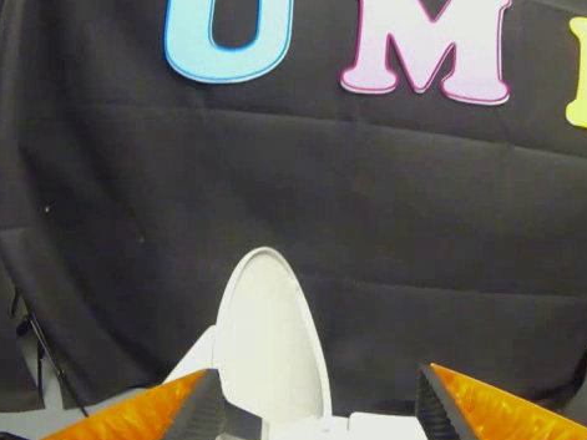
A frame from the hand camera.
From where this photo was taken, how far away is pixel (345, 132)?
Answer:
832 millimeters.
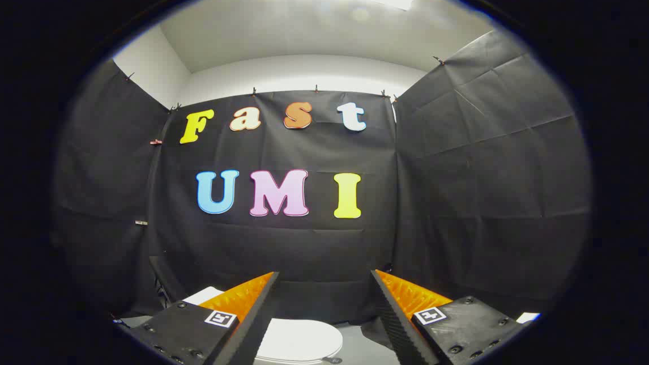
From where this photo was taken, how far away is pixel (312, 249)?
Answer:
1044 millimeters.
